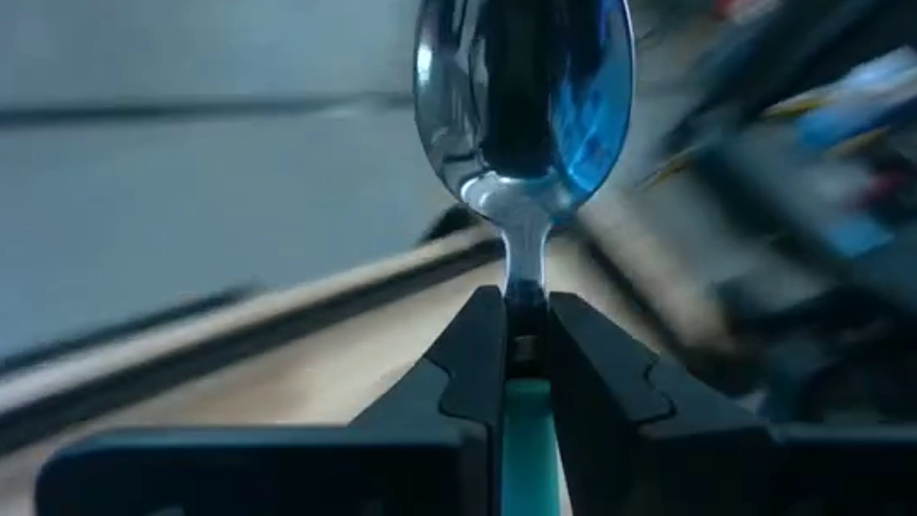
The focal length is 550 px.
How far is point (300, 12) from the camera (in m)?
2.286
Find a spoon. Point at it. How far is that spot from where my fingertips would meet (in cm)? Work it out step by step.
Where the fingertips would meet: pixel (524, 311), depth ≈ 11.0 cm
Spoon: pixel (524, 28), depth ≈ 10.3 cm
Ahead = object depth - fingertip depth = 10.3 - 11.0 = -0.7 cm
Right of the fingertips ≈ -0.1 cm
Down from the fingertips ≈ -5.4 cm
Total distance = √(ahead² + right² + down²) = √((-0.7)² + (-0.1)² + (-5.4)²) = 5.4 cm
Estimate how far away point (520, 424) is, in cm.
8.7
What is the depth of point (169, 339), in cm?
34.1
